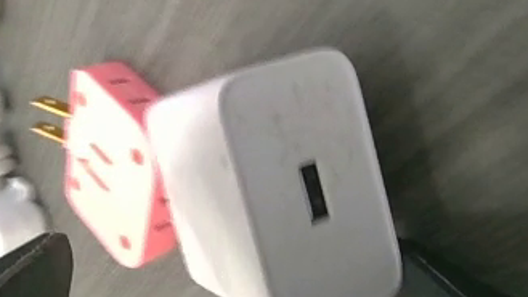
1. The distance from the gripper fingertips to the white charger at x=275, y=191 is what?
I'd put it at 0.035m.
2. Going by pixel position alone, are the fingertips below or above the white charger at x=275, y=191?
In the camera image, the fingertips are below the white charger at x=275, y=191.
